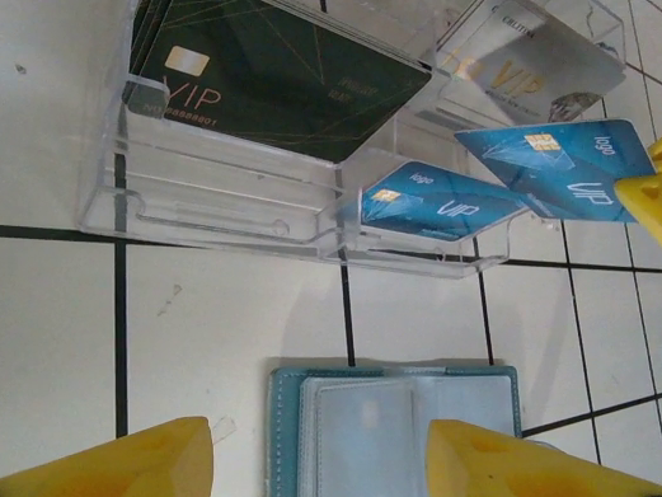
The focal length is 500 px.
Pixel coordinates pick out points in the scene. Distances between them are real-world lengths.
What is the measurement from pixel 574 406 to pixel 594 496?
0.29 meters

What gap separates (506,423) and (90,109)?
9.63 inches

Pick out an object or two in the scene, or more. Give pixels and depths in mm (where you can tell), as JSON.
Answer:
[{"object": "blue credit card", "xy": [554, 167], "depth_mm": 179}, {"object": "dark green cards", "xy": [275, 73], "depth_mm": 157}, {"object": "clear plastic tray", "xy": [224, 193]}]

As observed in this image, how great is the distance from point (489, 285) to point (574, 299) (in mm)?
93

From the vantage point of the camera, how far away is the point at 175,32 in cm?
13.6

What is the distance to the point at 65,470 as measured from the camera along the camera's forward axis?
0.07 meters

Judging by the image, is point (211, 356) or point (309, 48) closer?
point (309, 48)

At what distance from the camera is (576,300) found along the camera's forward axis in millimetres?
349

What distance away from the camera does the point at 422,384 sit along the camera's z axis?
234 millimetres

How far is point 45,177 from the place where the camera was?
0.531ft

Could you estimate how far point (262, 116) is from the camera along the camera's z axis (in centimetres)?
17.3

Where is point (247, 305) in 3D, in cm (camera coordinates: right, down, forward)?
(-3.3, 2.3, 19.8)

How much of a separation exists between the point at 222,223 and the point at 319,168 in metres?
0.06

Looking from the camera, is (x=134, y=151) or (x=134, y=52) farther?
(x=134, y=151)

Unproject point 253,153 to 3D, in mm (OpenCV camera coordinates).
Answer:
(-33, -40, 212)

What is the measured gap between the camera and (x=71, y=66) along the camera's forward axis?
17.4 cm

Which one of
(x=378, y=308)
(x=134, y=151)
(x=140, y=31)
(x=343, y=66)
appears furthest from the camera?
(x=378, y=308)

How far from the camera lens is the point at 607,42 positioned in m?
0.48
